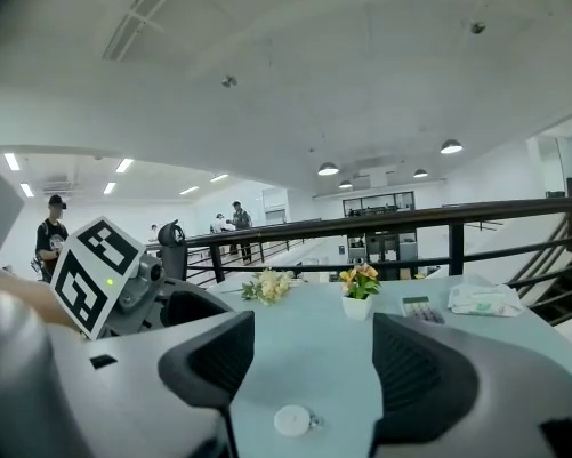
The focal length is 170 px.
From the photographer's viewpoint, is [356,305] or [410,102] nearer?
[356,305]

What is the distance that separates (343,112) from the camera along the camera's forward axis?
3.284m

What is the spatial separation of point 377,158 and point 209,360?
640.6cm

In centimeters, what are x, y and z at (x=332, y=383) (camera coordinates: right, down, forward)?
(7.2, 26.6, 22.9)

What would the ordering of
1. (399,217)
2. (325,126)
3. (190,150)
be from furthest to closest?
1. (325,126)
2. (190,150)
3. (399,217)

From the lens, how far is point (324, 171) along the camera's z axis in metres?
4.011

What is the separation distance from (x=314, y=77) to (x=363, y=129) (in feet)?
6.796

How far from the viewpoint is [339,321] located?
1.351 ft

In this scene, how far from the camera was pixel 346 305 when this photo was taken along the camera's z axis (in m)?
0.409

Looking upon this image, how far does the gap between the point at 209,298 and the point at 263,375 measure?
207 millimetres

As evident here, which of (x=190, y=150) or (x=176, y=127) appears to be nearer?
(x=176, y=127)

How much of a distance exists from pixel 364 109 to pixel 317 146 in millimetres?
1712

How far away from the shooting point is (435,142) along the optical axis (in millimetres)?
3528

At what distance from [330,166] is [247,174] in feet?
6.821

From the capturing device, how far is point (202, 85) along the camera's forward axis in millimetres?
2111

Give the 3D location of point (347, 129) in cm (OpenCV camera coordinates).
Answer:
(149.9, -254.4, 385.5)

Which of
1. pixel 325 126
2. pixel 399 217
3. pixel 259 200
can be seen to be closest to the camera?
pixel 399 217

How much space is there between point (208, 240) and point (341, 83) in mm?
3396

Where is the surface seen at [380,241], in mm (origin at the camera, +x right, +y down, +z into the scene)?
(3893, 517, 6449)

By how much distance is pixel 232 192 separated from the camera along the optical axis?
21.265 feet

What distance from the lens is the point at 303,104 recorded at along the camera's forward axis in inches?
119.66

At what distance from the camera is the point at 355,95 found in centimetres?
276.4

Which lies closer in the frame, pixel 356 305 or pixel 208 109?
pixel 356 305
